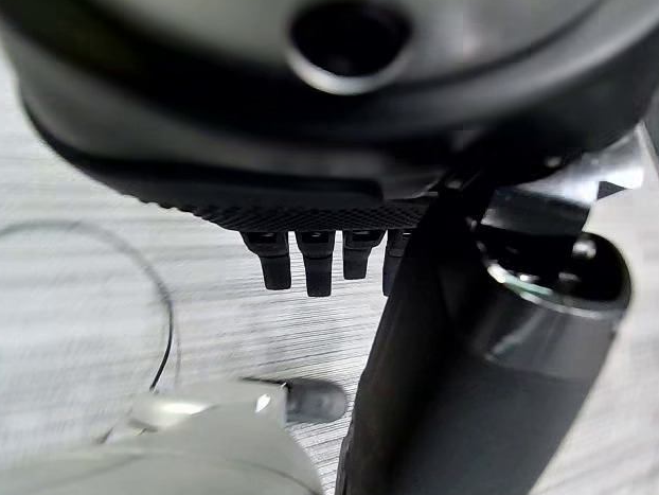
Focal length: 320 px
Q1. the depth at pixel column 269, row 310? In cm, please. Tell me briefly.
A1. It's 57.8 cm away.

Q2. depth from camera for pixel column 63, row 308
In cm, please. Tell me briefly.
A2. Depth: 52.8 cm.

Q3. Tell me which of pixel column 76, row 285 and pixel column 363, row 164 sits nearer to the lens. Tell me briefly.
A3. It looks like pixel column 363, row 164 is nearer.

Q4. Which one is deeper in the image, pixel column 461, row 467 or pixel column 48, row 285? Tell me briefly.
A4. Pixel column 48, row 285 sits farther back.

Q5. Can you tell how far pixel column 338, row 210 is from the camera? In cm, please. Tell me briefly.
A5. It's about 7.6 cm away.

